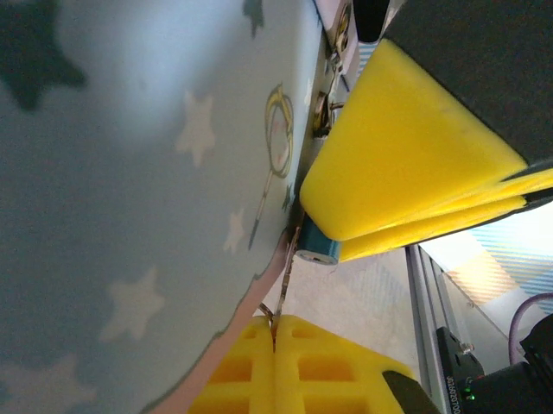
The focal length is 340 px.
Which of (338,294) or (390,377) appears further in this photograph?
(338,294)

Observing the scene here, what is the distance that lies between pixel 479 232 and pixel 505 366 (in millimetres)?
202

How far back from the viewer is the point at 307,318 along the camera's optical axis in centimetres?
23.9

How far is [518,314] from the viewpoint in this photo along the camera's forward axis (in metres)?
0.378

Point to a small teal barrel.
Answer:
(315,246)

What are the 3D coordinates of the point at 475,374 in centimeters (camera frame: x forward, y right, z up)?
(36.0, 21.9, -17.9)

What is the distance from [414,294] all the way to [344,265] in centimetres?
16.5

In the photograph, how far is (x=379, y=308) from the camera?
12.95 inches

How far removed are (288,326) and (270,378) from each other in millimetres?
21

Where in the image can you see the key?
(283,280)

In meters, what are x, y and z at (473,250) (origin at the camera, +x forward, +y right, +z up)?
(0.573, 0.343, -0.072)

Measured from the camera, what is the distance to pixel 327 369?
0.240 ft

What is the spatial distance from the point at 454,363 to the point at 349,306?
153mm

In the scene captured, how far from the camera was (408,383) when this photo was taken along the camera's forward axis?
60 mm

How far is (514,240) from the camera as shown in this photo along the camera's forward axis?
0.544 meters

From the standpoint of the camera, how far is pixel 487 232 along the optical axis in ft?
1.816

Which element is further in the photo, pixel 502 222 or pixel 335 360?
pixel 502 222

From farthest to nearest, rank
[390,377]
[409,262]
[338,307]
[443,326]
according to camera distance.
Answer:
1. [409,262]
2. [443,326]
3. [338,307]
4. [390,377]

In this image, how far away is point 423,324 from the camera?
0.382 metres
